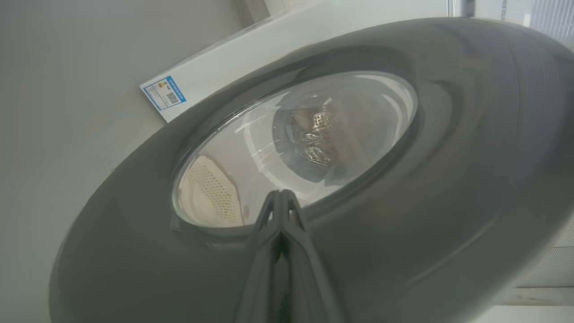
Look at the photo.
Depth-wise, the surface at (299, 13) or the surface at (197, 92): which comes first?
the surface at (299, 13)
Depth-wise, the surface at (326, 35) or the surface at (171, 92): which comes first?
the surface at (326, 35)
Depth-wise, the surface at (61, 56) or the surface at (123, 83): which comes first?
the surface at (61, 56)
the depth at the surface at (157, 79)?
54.9 centimetres
